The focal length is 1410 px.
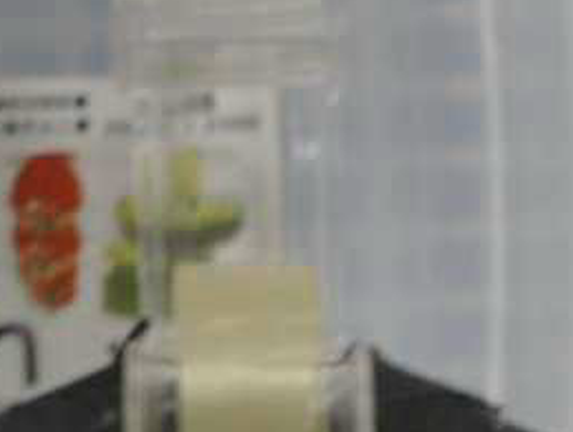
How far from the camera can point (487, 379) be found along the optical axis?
0.204 m

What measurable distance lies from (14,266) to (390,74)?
59 mm

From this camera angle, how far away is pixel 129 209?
0.646 feet

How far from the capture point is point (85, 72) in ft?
0.643

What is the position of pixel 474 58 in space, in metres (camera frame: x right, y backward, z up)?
(0.026, -0.200, 0.022)

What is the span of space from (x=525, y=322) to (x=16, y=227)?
0.242ft

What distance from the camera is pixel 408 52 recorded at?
7.88 inches

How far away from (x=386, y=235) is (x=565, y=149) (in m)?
0.028

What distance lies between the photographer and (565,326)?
0.204m

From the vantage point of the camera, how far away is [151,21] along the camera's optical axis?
0.479 feet

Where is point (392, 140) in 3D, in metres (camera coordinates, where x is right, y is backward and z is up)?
(0.015, -0.201, 0.011)

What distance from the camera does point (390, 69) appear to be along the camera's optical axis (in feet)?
0.656

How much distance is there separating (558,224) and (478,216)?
1.2 cm

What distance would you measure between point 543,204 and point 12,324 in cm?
7.7

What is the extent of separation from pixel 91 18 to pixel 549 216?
0.070 meters

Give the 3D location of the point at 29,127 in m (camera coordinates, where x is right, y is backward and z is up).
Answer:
(-0.035, -0.196, 0.012)

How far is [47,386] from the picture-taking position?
0.649 feet

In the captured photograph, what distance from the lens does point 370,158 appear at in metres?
0.201
